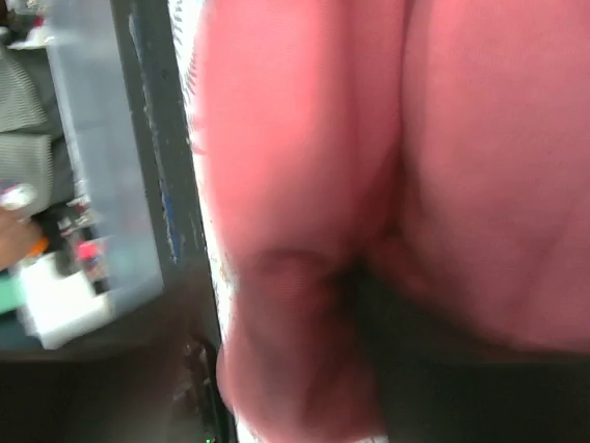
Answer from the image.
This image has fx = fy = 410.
How far are the spot at pixel (322, 317) and the spot at pixel (138, 405) from each other? (Unit: m) A rough figure will do. Format: JSON
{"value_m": 0.06}
Say whether the spot at pixel (322, 317) sits closer to the lens than the spot at pixel (560, 23) does. Format: JSON
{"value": false}
Can you tell how far the spot at pixel (480, 431) is from the camera? (Unit: m) A rough figure will do. Format: JSON
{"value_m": 0.05}
Could you estimate how far the spot at pixel (471, 24) is from the camera? (Unit: m) A rough figure will do. Format: JSON
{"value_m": 0.09}
